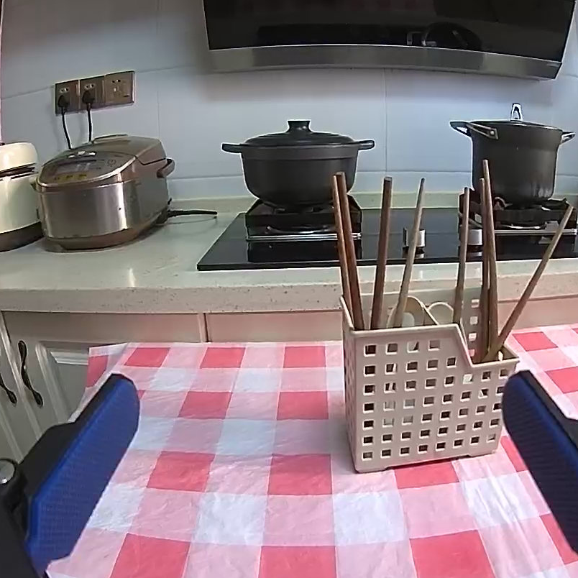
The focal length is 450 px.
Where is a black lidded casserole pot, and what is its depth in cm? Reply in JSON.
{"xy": [298, 162], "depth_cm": 78.1}
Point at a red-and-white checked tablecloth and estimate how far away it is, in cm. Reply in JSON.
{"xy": [294, 556], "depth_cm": 27.8}
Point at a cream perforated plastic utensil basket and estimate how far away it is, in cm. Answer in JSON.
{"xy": [423, 392], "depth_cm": 34.7}
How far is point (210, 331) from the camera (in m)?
0.634
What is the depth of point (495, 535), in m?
0.279
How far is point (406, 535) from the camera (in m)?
0.293
